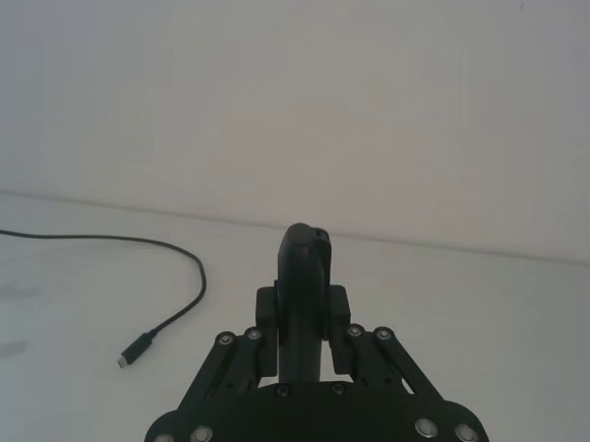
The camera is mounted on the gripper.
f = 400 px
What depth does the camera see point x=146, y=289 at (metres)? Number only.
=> 0.410
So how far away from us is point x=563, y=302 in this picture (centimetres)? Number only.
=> 39.7
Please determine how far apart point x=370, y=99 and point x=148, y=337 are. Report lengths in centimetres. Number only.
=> 36.5
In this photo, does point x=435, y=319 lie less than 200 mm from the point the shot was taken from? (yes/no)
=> No.
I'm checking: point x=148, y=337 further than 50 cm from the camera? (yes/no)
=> No.
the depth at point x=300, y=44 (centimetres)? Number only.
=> 48.0
